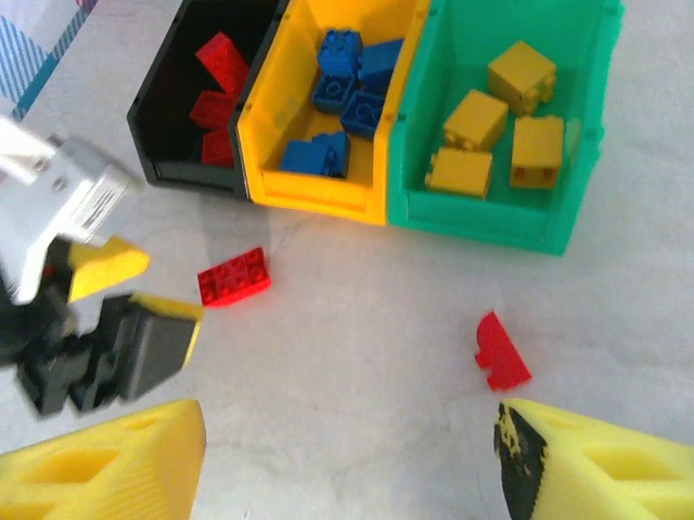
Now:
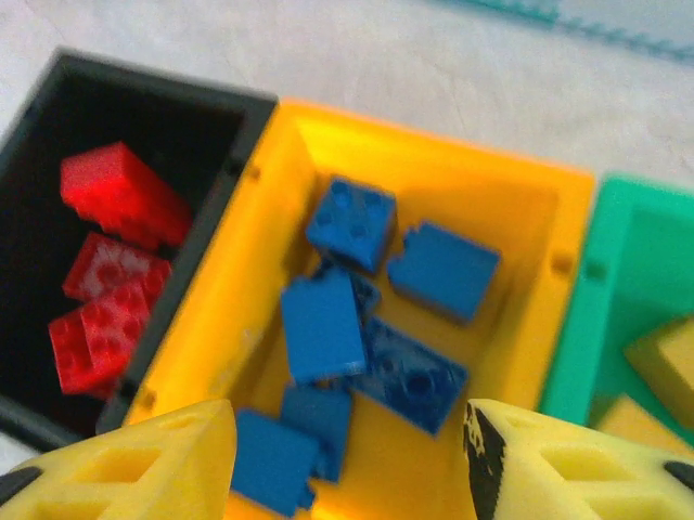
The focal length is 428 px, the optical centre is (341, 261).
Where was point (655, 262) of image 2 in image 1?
[479, 23]
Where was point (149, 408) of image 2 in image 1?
[249, 110]
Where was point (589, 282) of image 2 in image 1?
[430, 17]
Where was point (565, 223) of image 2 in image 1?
[421, 0]
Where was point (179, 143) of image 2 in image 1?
[246, 41]
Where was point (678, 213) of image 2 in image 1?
out of view
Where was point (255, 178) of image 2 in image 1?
[287, 18]
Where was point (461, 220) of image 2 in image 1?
[391, 34]
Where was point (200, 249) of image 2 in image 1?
[265, 51]
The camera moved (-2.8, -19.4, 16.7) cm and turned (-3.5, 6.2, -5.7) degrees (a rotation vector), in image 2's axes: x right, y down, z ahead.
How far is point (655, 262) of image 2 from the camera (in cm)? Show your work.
Match in image 1: (479, 23)
Lens distortion: small
Without the rotation = (479, 23) rotated by (3.5, -6.2, 5.7) degrees = (457, 9)
Shift in y = 9 - 262 = -253 px
Pixels from centre = 9 - 261 = -252 px
Depth = (focal length * move down - pixels from centre * move ahead) / shift = (428 * (-19.4) - (-252) * 16.7) / (-253) = (-8303.2 - (-4208.4)) / (-253) = -4094.8 / (-253) = 16.2 cm
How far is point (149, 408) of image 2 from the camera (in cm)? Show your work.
Match in image 1: (249, 110)
Lens distortion: small
Without the rotation = (249, 110) rotated by (3.5, -6.2, 5.7) degrees = (214, 64)
Shift in y = 64 - 408 = -344 px
Pixels from centre = 64 - 261 = -197 px
Depth = (focal length * move down - pixels from centre * move ahead) / shift = (428 * (-19.4) - (-197) * 16.7) / (-344) = (-8303.2 - (-3289.9)) / (-344) = -5013.3 / (-344) = 14.6 cm
